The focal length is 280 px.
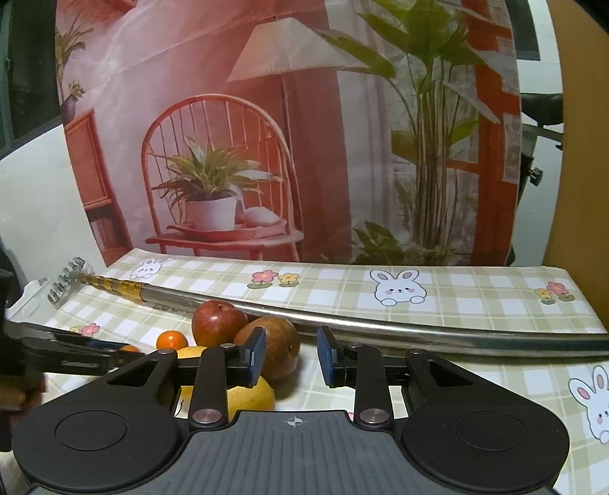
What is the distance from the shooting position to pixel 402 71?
41.4 cm

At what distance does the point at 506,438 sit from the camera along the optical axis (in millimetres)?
38

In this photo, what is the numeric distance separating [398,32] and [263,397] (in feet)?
1.994

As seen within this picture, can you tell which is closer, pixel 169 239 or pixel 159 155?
pixel 159 155

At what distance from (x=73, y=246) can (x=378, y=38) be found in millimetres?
1472

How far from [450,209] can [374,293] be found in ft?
1.019

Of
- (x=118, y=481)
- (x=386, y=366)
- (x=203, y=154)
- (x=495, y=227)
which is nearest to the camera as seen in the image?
(x=118, y=481)

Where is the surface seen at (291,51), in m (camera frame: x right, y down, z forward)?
(0.000, -0.418, 0.438)

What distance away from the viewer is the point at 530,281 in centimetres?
31.9

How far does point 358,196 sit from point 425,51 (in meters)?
0.343

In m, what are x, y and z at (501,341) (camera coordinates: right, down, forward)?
(0.211, 0.075, 0.222)

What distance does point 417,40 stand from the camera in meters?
0.368

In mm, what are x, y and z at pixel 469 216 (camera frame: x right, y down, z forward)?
(377, -105, 511)

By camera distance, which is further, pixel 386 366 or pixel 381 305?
pixel 381 305

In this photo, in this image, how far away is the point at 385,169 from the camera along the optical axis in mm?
528

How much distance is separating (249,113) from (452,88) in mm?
415

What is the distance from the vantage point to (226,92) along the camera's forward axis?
0.510m

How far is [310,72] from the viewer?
45.6cm

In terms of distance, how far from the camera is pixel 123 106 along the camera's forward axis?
559 mm

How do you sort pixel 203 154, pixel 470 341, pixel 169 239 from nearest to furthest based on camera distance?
pixel 470 341 → pixel 203 154 → pixel 169 239

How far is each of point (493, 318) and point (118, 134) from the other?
889mm

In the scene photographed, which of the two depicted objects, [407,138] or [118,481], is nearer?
[118,481]

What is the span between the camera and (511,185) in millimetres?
452
